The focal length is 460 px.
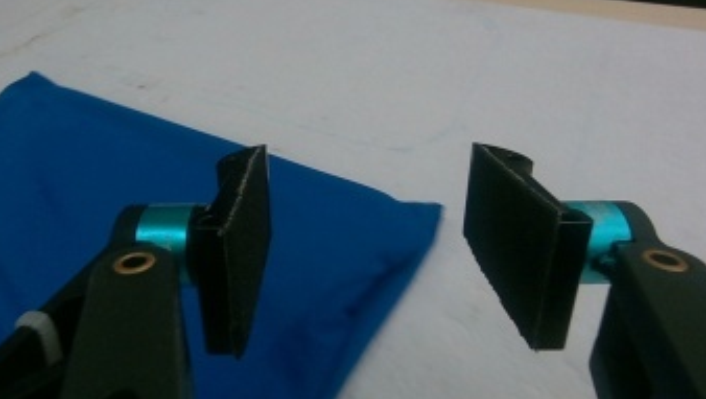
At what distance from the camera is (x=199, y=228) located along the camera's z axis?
7.6cm

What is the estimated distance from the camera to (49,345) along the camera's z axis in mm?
65

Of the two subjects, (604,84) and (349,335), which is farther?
(604,84)

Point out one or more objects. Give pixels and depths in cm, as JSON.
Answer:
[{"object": "cloth", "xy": [38, 205], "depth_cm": 25.0}]

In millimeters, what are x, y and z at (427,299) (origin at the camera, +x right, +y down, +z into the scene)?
(31, 43, 199)

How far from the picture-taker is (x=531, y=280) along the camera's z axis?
3.43 inches

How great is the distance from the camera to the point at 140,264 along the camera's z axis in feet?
0.231

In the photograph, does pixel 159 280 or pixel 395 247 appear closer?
pixel 159 280

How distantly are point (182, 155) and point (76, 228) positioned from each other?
71 mm

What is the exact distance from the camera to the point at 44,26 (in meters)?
0.433

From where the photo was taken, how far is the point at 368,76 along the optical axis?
321 millimetres

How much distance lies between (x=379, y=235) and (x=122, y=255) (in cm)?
15.2

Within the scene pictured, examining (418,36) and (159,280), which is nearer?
(159,280)

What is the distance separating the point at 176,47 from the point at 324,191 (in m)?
0.232

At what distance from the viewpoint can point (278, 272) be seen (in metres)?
0.207

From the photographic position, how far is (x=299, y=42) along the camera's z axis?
0.363 meters

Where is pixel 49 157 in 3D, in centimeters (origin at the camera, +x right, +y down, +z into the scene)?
(-19.5, -2.7, 27.7)

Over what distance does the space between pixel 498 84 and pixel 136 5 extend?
14.67 inches
